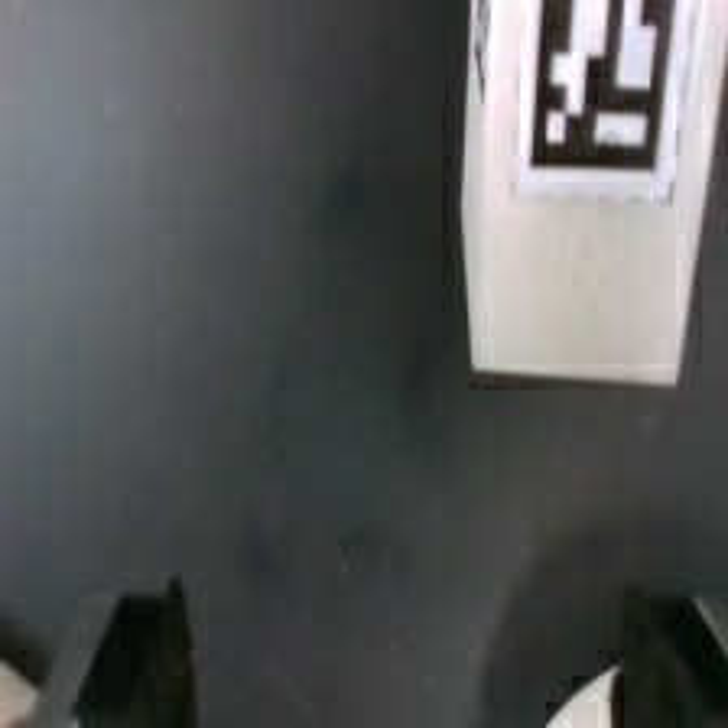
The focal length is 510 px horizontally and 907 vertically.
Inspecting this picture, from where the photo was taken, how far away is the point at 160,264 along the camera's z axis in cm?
13.1

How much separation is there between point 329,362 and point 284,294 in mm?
15

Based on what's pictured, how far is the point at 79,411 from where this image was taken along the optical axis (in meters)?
0.142

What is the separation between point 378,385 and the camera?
13.2cm

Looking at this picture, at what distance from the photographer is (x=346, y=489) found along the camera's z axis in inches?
5.51

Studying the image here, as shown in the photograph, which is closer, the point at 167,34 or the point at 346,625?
the point at 167,34

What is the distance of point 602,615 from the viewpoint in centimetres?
14.1

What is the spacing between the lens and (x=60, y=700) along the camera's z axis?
65 mm

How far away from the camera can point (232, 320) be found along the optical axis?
13.2 cm

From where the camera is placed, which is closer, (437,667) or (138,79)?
(138,79)

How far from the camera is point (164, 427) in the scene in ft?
0.462

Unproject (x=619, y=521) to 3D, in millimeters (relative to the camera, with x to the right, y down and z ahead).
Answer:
(65, 24, 134)

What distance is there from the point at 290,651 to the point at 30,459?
8.1 cm

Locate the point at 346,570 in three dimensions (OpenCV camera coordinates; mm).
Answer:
(-7, 34, 146)

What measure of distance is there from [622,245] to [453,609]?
0.080 metres

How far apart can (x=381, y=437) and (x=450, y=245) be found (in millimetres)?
34

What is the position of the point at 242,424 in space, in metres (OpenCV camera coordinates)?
(-0.034, 0.010, 0.138)

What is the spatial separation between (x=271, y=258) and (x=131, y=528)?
0.065 m

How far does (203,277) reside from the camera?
130mm

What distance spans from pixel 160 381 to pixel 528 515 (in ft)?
0.328

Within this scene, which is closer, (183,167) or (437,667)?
(183,167)
